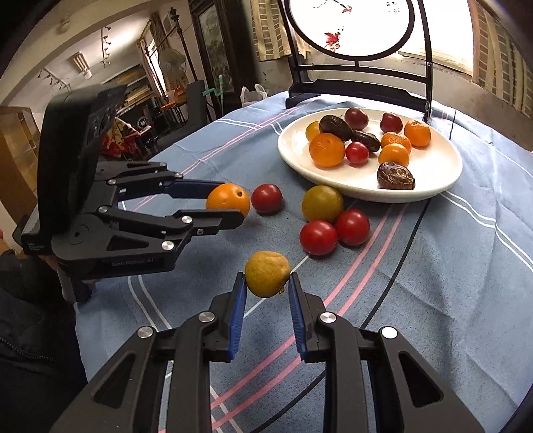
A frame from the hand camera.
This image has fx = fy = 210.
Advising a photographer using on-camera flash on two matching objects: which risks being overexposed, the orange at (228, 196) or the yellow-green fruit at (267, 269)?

The yellow-green fruit

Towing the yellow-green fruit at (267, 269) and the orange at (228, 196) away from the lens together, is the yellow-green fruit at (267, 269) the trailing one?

Yes

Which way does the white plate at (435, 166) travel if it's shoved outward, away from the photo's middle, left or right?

Right

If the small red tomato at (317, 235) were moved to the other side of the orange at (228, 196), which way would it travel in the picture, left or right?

Left

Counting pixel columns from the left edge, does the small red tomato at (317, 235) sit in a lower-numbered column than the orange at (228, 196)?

No

